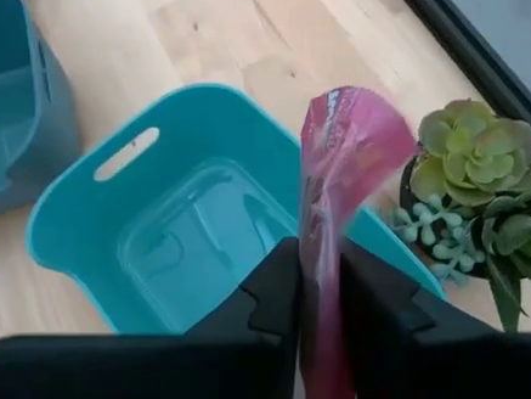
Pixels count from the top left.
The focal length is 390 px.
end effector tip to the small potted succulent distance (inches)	6
